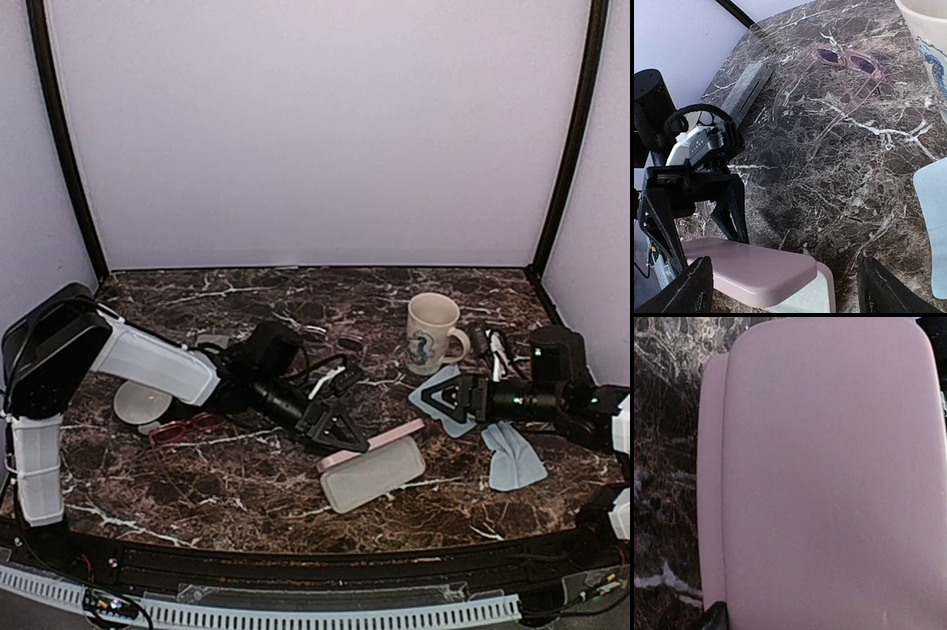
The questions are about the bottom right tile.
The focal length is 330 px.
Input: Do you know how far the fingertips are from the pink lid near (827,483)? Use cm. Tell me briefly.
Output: The separation between the fingertips and the pink lid near (827,483) measures 4.4 cm.
